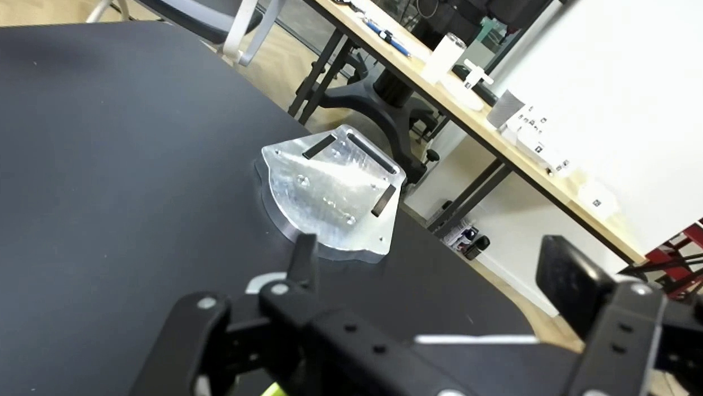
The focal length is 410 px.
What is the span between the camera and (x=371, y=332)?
0.290ft

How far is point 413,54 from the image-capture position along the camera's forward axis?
1609 millimetres

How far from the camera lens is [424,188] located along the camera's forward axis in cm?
228.6

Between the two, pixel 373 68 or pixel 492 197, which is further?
pixel 373 68

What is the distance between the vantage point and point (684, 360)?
111 mm

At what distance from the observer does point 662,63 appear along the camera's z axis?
1.728 metres

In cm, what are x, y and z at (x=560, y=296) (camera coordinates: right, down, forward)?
(7.3, 3.4, 14.3)

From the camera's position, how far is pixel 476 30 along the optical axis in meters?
2.148

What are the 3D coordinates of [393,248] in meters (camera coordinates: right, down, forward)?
(0.053, 0.065, 0.523)

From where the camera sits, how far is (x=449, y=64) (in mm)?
1477

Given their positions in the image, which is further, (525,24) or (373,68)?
(373,68)

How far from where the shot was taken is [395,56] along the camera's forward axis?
1.467 meters

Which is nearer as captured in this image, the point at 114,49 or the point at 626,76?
the point at 114,49

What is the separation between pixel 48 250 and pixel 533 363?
316mm

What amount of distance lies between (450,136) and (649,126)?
36.67 inches

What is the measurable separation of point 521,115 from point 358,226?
4.337 ft

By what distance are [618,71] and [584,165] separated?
0.434m
